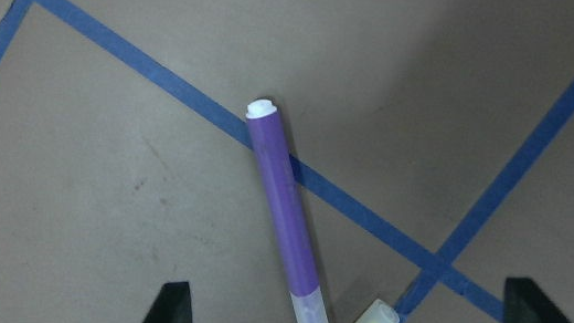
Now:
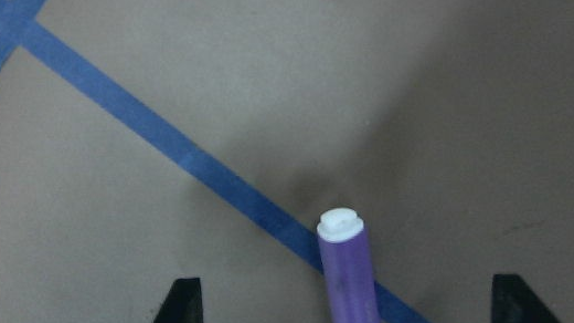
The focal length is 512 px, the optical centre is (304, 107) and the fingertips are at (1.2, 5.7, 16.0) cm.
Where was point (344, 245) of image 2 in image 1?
[263, 120]
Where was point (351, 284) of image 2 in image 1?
[271, 149]
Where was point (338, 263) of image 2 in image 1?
[261, 134]
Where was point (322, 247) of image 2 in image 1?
[249, 124]
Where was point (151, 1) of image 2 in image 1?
out of view
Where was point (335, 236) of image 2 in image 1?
[256, 115]
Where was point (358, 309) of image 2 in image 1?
[277, 166]
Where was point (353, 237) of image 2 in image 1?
[269, 115]
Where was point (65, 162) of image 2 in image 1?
[69, 82]
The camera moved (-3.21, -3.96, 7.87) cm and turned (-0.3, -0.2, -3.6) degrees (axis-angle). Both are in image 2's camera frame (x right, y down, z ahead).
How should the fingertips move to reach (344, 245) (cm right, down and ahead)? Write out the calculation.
In image 1: (263, 120)
Lens distortion: small
Without the rotation = (263, 120) rotated by (0.3, 0.2, 3.6) degrees = (264, 115)
Disparity in y = 115 - 245 = -130 px
Pixels from centre = 115 - 107 = 8 px
Depth = (focal length * move down - pixels from centre * move ahead) / disparity = (512 * (-3.96) - 8 * 7.87) / (-130) = (-2027.52 - 62.96) / (-130) = -2090.48 / (-130) = 16.1 cm
Right of the camera = (x - centre x) * depth / focal length = (344 - 304) * 16.1 / 512 = 1.3 cm
Down from the camera = (y - centre y) * depth / focal length = (245 - 107) * 16.1 / 512 = 4.3 cm
From the fingertips = (right, down, depth) - fingertips = (1.3, 4.3, 16.1) - (1.2, 5.7, 16.0) = (0.1, -1.4, 0.1) cm
Would closing now pinch that exact spot? maybe
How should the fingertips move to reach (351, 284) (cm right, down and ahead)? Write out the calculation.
In image 1: (271, 149)
Lens distortion: small
Without the rotation = (271, 149) rotated by (0.3, 0.2, 3.6) degrees = (270, 144)
Disparity in y = 144 - 284 = -140 px
Pixels from centre = 144 - 107 = 37 px
Depth = (focal length * move down - pixels from centre * move ahead) / disparity = (512 * (-3.96) - 37 * 7.87) / (-140) = (-2027.52 - 291.19) / (-140) = -2318.71 / (-140) = 16.6 cm
Right of the camera = (x - centre x) * depth / focal length = (351 - 304) * 16.6 / 512 = 1.5 cm
Down from the camera = (y - centre y) * depth / focal length = (284 - 107) * 16.6 / 512 = 5.7 cm
From the fingertips = (right, down, depth) - fingertips = (1.5, 5.7, 16.6) - (1.2, 5.7, 16.0) = (0.3, 0.0, 0.6) cm
Would closing now pinch that exact spot? maybe
